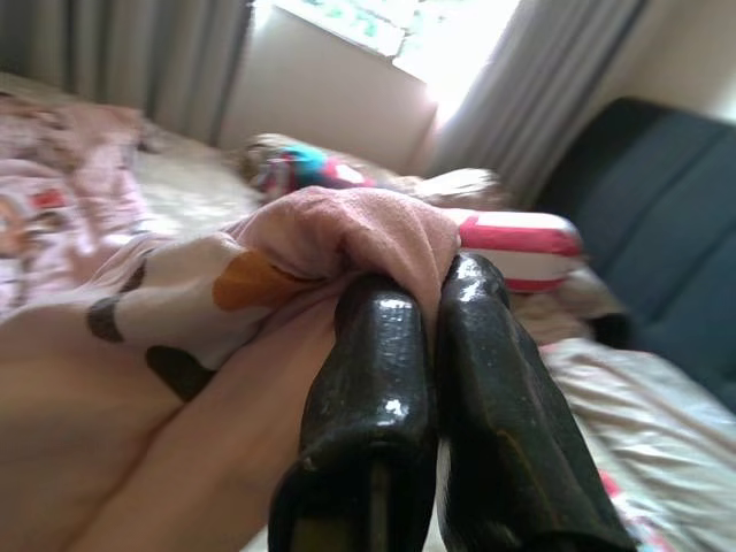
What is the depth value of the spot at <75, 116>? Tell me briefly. Approximately 102.2 centimeters.
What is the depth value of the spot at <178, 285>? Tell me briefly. Approximately 10.4 centimeters.
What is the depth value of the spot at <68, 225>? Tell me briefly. Approximately 79.8 centimeters.
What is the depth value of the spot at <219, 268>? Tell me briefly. Approximately 9.9 centimeters.
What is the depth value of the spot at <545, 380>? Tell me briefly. Approximately 6.3 centimeters.
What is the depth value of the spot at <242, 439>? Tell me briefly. Approximately 9.3 centimeters.
